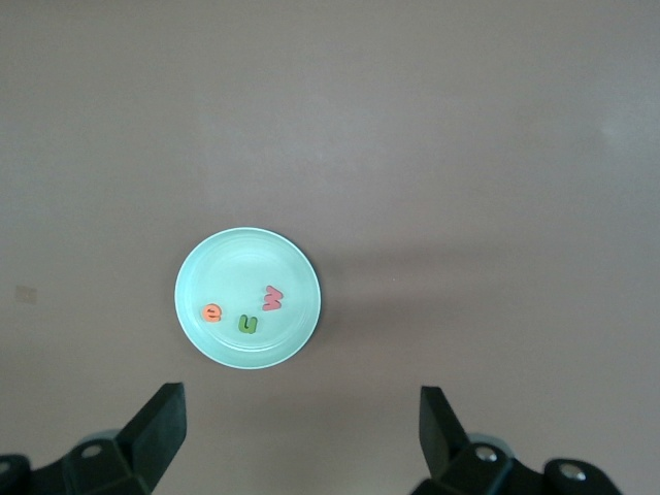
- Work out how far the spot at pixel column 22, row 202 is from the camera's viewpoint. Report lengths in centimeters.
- ~55.1cm
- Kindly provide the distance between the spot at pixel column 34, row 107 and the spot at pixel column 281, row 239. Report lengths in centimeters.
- ~37.9cm
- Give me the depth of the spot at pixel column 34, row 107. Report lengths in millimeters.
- ~535mm
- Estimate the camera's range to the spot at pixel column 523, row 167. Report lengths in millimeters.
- ~545mm
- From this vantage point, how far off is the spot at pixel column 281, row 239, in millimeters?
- ~540mm
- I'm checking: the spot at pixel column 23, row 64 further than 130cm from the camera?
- nope
